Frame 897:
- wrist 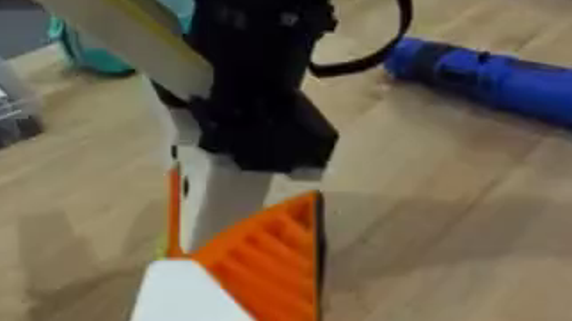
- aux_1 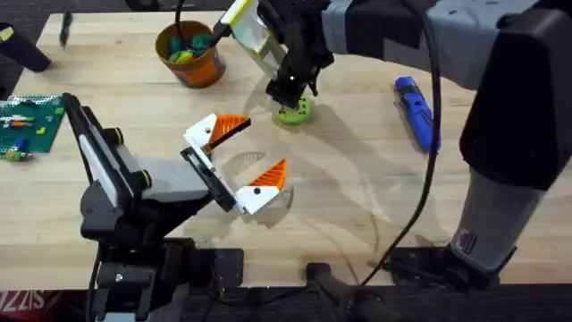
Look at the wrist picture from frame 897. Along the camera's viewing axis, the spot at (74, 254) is 421mm out.
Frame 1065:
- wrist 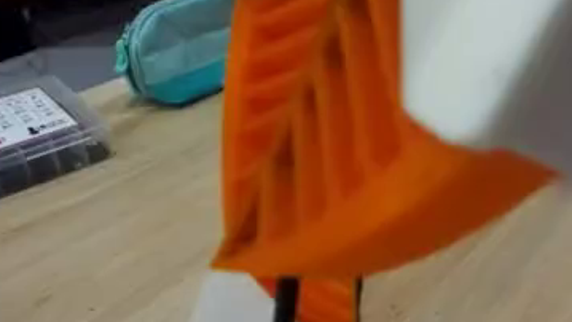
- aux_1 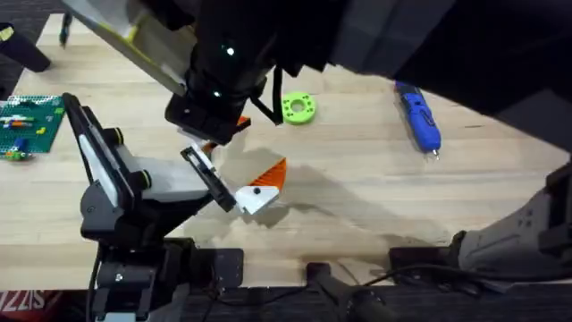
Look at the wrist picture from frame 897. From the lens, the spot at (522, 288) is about 392mm away.
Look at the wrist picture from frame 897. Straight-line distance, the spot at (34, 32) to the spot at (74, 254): 1226mm.
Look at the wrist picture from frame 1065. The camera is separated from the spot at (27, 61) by 1609mm.
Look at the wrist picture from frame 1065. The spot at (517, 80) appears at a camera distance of 68mm.
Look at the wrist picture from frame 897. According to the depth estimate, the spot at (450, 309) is 379mm from the camera.
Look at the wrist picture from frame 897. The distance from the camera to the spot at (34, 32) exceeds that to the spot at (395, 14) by 771mm.
